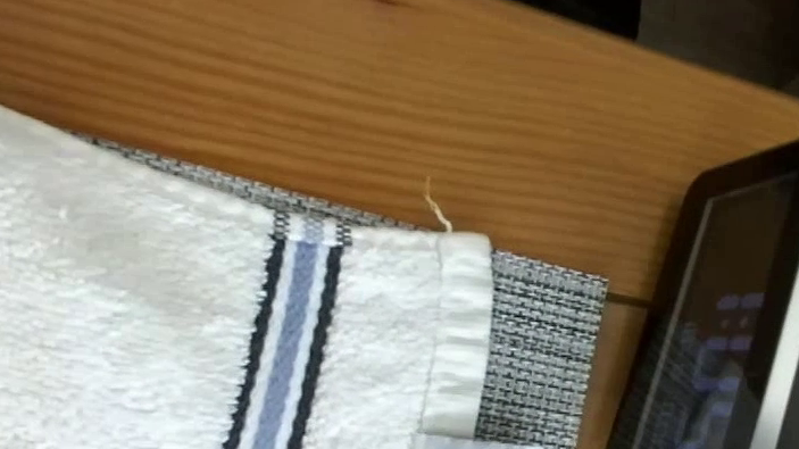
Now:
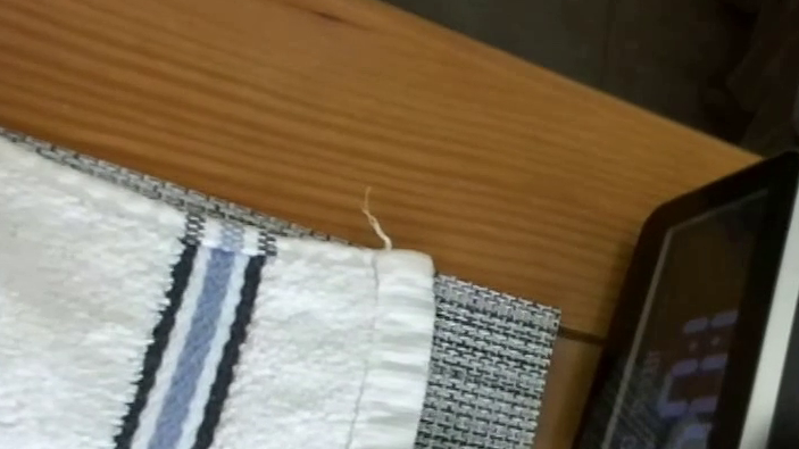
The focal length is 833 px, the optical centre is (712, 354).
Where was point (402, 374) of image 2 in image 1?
[466, 347]
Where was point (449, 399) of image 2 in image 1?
[509, 366]
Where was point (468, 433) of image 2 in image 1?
[526, 396]
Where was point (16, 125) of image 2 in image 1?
[128, 139]
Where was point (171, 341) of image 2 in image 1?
[270, 328]
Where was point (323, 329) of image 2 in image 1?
[396, 310]
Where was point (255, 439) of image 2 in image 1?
[344, 410]
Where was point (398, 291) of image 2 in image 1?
[459, 271]
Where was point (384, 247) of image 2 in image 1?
[446, 230]
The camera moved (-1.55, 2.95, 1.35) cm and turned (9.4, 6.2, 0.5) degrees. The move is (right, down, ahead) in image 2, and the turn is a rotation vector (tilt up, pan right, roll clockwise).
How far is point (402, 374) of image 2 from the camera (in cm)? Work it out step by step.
In image 1: (466, 347)
Lens distortion: small
Corrected for the turn = (466, 347) rotated by (-9.4, -6.2, -0.5) degrees = (361, 490)
Disparity in y = 490 − 374 = 116 px
Pixels from centre = 490 − 354 = 136 px
Depth = (focal length × move down − pixels from centre × move ahead) ÷ disparity = (833 × 2.95 − 136 × 1.35) ÷ 116 = (2457.35 − 183.6) ÷ 116 = 2273.75 ÷ 116 = 19.6 cm
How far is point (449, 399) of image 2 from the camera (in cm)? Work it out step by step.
In image 1: (509, 366)
Lens distortion: small
Corrected for the turn = (509, 366) rotated by (-9.4, -6.2, -0.5) degrees = (407, 509)
Disparity in y = 509 − 399 = 110 px
Pixels from centre = 509 − 354 = 155 px
Depth = (focal length × move down − pixels from centre × move ahead) ÷ disparity = (833 × 2.95 − 155 × 1.35) ÷ 110 = (2457.35 − 209.25) ÷ 110 = 2248.1 ÷ 110 = 20.4 cm
